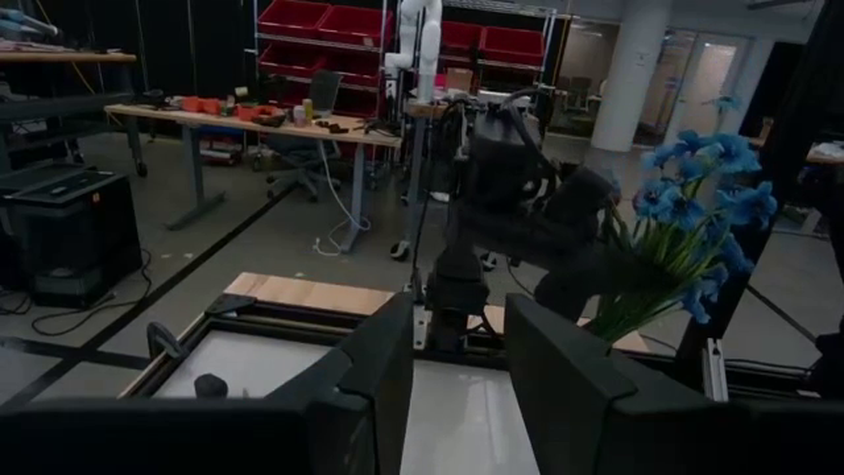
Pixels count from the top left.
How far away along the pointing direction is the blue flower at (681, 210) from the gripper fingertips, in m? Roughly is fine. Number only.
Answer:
0.24
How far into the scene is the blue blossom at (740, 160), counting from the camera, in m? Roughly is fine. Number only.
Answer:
0.34
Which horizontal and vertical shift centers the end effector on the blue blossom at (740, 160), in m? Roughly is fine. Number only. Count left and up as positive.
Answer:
-0.24, +0.00
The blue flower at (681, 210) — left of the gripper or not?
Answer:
No.
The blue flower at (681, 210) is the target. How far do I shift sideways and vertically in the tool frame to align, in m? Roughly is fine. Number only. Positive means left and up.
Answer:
-0.20, -0.04
